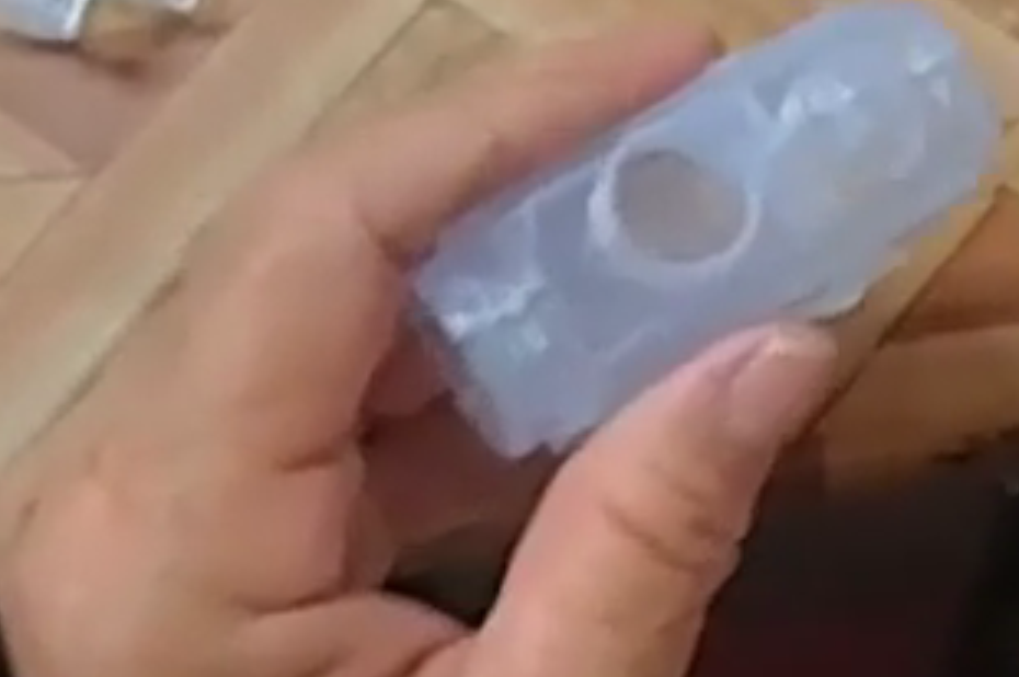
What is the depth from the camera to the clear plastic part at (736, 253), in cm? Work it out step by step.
Edge pixels: (452, 389), (978, 68)
Real size across the line of sight ~ 7.0 cm
Apparent size = sqrt((978 - 452)**2 + (389 - 68)**2) = 616 px
Focal length ~ 2260 px
Depth = focal length * real size / apparent size = 2260 * 7.0 / 616 = 25.7 cm
